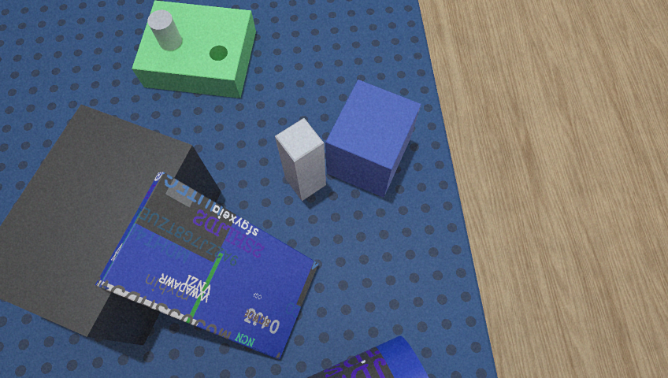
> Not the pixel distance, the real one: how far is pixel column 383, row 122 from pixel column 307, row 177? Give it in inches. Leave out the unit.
2.3
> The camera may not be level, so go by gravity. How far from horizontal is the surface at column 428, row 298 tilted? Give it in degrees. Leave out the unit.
0
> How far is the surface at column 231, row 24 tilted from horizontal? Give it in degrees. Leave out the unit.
0
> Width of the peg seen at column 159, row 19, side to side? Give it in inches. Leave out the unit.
0.6
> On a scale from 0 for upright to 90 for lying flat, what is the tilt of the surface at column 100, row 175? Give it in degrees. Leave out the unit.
90
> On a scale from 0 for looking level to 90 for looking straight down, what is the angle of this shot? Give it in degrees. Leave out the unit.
69
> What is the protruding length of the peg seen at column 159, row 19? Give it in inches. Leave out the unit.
0.9
